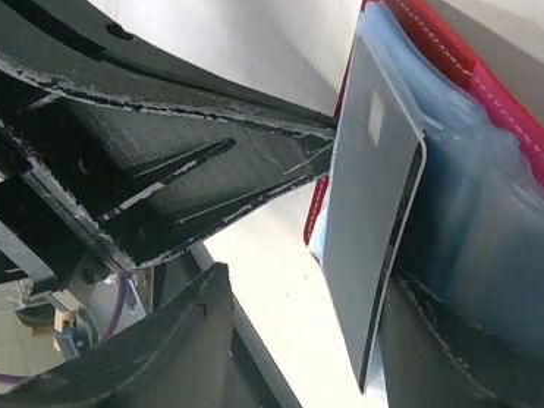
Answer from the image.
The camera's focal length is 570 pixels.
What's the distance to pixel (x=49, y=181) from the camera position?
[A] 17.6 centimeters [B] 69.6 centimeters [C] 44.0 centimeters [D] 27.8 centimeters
[A] 17.6 centimeters
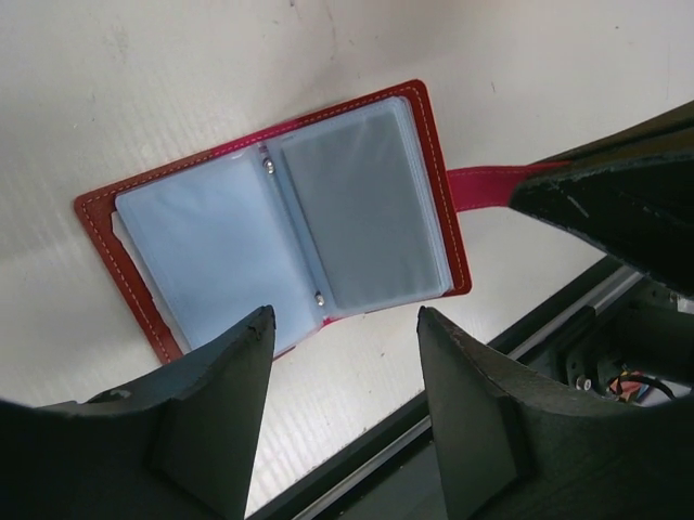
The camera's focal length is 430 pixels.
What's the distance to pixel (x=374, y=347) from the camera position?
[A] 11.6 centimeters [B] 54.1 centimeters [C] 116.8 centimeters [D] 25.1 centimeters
[D] 25.1 centimeters
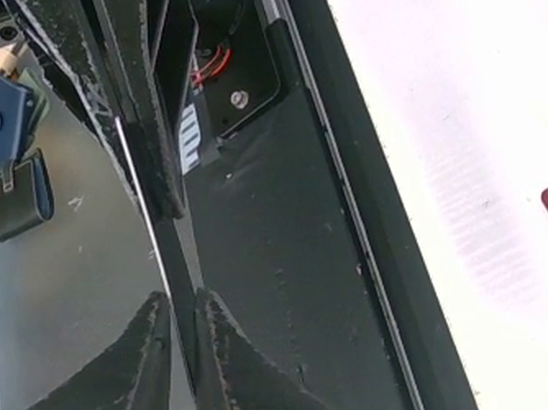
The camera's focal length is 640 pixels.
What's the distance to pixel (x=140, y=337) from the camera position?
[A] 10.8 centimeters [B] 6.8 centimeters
[A] 10.8 centimeters
